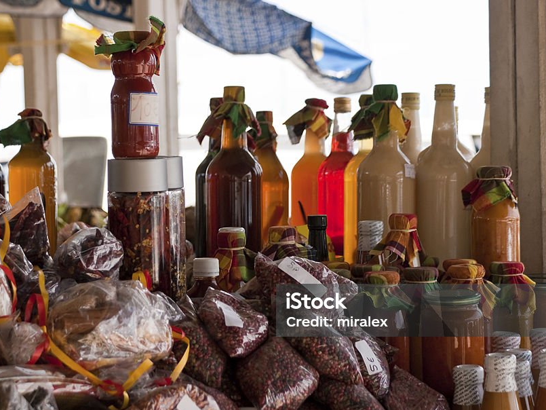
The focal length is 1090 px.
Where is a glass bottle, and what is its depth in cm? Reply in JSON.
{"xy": [443, 185], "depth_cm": 169.2}
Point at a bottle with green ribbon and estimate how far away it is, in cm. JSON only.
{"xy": [232, 174], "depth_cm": 160.1}
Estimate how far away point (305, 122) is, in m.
1.79
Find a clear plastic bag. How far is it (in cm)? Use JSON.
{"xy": [110, 323], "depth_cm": 122.4}
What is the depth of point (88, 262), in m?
1.33
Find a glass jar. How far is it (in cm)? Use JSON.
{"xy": [176, 227], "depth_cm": 146.1}
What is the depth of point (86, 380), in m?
1.21
